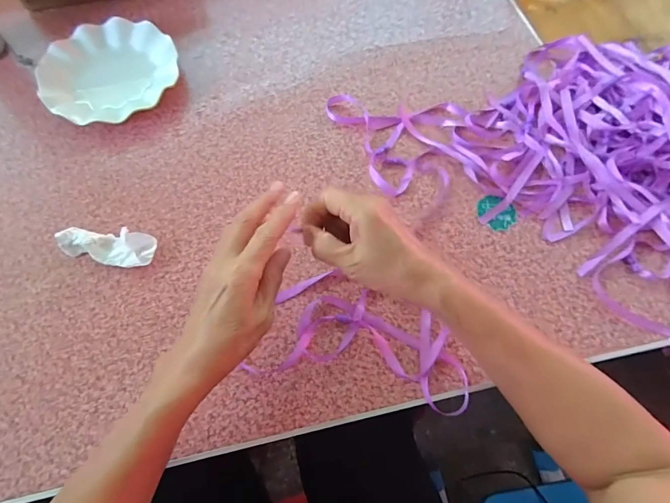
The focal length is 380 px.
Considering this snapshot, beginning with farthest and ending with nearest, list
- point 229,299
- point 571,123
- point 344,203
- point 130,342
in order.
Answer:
point 571,123
point 130,342
point 344,203
point 229,299

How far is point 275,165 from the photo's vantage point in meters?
0.471

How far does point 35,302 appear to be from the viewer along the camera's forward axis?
0.381 metres

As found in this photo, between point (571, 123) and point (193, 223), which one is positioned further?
point (571, 123)

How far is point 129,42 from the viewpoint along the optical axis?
511 millimetres

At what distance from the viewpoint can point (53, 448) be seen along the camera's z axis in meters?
0.334

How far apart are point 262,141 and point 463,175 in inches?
10.05

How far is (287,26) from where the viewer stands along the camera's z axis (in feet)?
1.836

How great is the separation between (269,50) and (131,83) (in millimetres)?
197

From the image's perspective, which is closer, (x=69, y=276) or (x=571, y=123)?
(x=69, y=276)

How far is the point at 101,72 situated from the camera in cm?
49.7

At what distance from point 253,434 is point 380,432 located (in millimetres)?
178

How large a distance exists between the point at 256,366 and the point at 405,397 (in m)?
0.150

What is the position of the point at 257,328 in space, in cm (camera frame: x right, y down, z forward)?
(-6.3, 6.2, 30.2)

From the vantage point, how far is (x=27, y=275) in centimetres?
39.0

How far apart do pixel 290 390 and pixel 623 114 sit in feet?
1.667

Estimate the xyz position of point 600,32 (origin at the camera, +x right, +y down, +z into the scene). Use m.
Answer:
(0.385, -0.321, 0.593)

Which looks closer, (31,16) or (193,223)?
(193,223)

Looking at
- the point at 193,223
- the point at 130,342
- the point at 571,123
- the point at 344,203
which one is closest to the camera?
the point at 344,203

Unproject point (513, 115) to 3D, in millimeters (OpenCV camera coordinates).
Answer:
(227, -175, 512)

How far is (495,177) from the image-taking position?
471mm

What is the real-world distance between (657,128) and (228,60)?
0.544 m

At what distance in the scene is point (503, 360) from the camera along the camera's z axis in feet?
1.095
